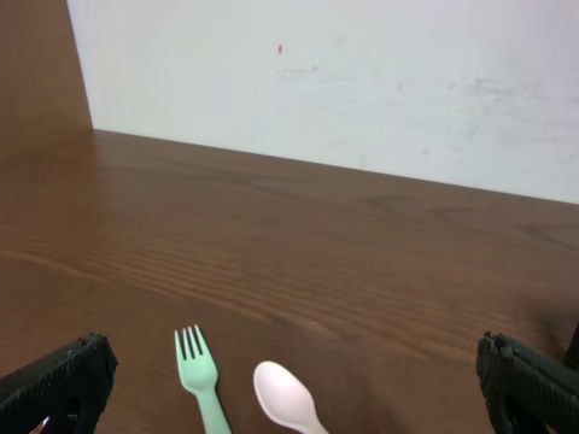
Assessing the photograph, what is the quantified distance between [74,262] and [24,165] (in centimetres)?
28.2

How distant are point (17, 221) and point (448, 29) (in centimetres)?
56.5

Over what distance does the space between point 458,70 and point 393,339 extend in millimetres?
371

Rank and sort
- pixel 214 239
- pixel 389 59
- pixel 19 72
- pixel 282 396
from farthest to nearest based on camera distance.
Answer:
pixel 19 72 > pixel 389 59 > pixel 214 239 > pixel 282 396

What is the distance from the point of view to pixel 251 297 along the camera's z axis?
14.10 inches

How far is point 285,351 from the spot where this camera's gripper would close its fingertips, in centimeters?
22.4

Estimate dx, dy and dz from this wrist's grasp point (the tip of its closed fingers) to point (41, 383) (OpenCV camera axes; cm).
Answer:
(-4.6, -0.3, -2.3)

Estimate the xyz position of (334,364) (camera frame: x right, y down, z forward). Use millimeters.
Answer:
(35, 113, 298)

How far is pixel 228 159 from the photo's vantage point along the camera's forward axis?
2.061ft

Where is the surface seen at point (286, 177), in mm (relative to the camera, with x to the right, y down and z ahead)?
(-4, -58, 581)

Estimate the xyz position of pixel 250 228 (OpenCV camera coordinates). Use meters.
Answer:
(-0.045, 0.013, 0.458)

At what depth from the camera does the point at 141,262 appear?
1.291 feet

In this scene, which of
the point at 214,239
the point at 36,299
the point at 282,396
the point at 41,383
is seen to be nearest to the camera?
the point at 41,383

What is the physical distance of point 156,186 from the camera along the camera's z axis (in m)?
0.537

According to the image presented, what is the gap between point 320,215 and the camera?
0.491 metres

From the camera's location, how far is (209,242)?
1.400 feet

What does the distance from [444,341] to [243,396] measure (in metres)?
0.170

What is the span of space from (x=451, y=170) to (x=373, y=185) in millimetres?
118

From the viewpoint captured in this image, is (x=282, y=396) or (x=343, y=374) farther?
(x=343, y=374)

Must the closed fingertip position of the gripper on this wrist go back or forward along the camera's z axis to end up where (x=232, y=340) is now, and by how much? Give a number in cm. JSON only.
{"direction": "forward", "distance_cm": 21.7}

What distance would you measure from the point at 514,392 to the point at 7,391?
9.6cm

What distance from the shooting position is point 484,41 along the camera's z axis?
0.484 m

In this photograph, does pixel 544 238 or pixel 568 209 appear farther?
pixel 568 209

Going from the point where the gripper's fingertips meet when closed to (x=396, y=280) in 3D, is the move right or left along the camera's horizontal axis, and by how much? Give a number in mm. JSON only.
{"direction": "right", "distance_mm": 107}

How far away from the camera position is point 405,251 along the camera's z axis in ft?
1.419

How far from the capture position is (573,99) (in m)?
0.489

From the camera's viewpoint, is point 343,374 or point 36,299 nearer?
point 343,374
